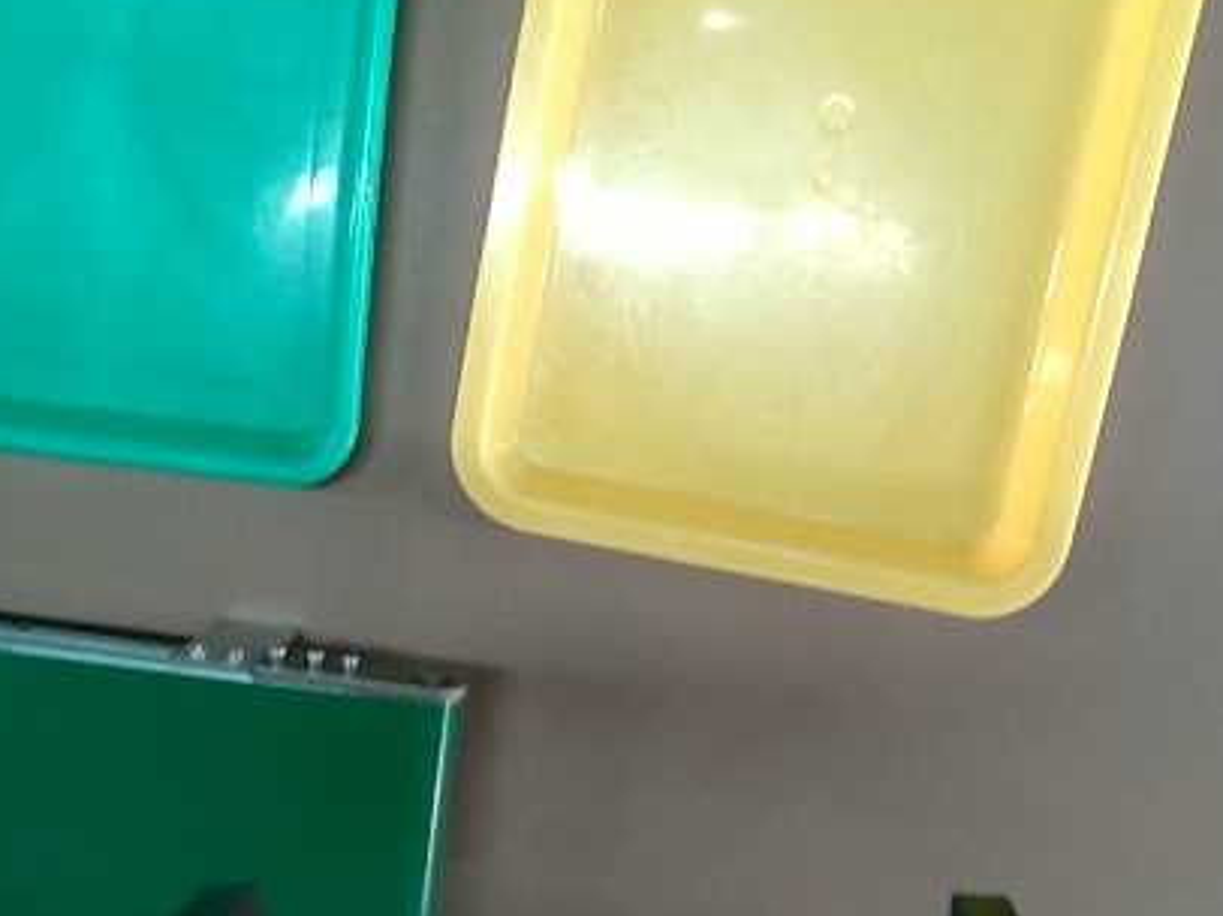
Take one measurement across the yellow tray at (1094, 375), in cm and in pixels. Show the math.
Physical size: about 26.4 cm
Edges: (510, 100), (1150, 222)
Size in the image = sqrt((1150 - 510)^2 + (222 - 100)^2) = 652 px
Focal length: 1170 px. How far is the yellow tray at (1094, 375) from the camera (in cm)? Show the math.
Depth = focal length * physical size / size in the image = 1170 * 26.4 / 652 = 47.4 cm
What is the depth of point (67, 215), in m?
0.494
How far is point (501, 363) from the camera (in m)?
0.482
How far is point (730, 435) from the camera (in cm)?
51.1
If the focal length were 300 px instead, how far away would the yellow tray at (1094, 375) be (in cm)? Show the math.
Depth = focal length * physical size / size in the image = 300 * 26.4 / 652 = 12.1 cm
